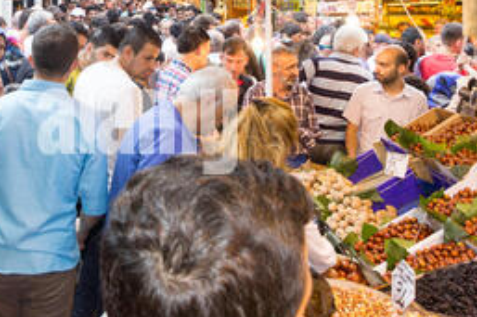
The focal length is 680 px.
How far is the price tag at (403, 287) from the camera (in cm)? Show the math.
Edge pixels: (404, 260), (402, 308)
Physical size ≈ 19.8 cm
Size in pixels = √((404 - 402)² + (308 - 260)²) = 48 px
Distance from the camera = focal length × physical size / size in pixels = 680 × 19.8 / 48 = 280.5 cm
